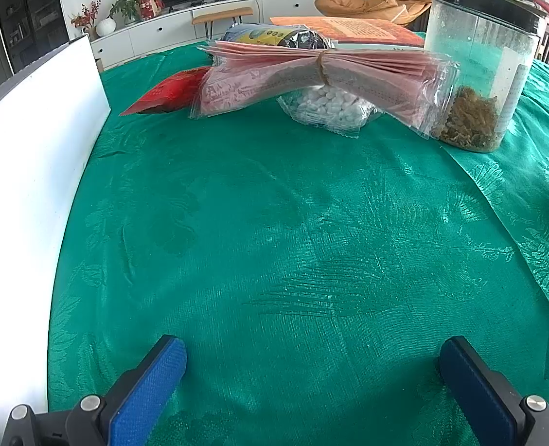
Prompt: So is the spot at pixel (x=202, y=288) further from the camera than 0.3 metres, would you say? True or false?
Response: False

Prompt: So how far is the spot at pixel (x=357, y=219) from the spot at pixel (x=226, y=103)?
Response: Approximately 0.143 metres

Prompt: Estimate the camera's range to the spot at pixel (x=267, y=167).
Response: Approximately 0.186 metres

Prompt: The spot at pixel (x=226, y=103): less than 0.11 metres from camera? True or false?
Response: False

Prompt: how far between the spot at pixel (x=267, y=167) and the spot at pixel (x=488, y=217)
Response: Approximately 0.139 metres

